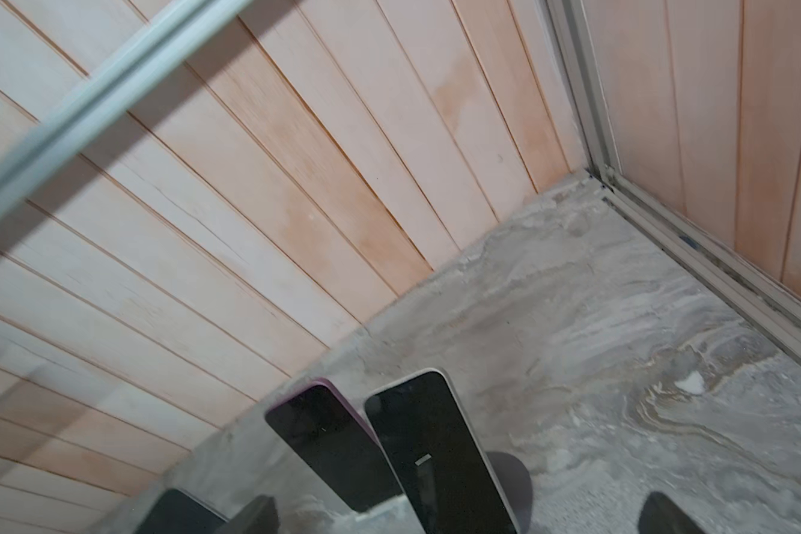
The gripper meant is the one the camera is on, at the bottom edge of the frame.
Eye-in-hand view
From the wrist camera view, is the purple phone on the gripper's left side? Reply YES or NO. YES
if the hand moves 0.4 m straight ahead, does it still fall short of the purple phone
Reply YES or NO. NO
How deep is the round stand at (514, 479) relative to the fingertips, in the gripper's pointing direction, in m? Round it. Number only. 0.19
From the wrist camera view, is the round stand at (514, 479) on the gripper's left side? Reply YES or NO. NO
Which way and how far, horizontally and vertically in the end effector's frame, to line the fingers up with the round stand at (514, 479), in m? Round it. right 0.06, then down 0.23
